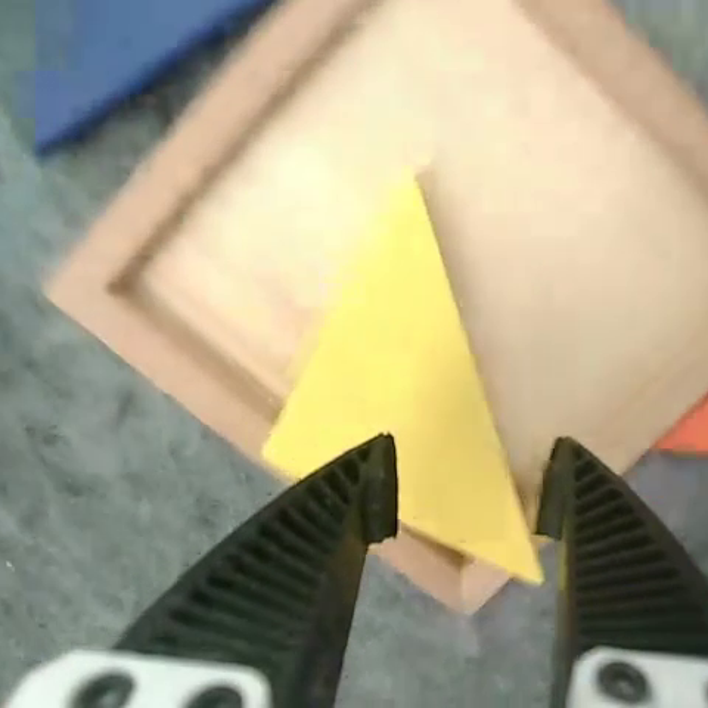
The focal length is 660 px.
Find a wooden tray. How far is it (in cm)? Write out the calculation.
Position in the image: (621, 254)
Endpoints: (227, 67), (663, 431)
Apparent size = sqrt((663 - 227)^2 + (431 - 67)^2) = 568 px
Actual size ≈ 11.8 cm
Depth = focal length * actual size / apparent size = 660 * 11.8 / 568 = 13.7 cm
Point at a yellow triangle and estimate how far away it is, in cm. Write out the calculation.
Position in the image: (393, 365)
Endpoints: (265, 447), (478, 379)
Apparent size = sqrt((478 - 265)^2 + (447 - 379)^2) = 224 px
Actual size ≈ 4.7 cm
Depth = focal length * actual size / apparent size = 660 * 4.7 / 224 = 13.8 cm
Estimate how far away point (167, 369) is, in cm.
14.2
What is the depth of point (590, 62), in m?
0.136
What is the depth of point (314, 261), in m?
0.145
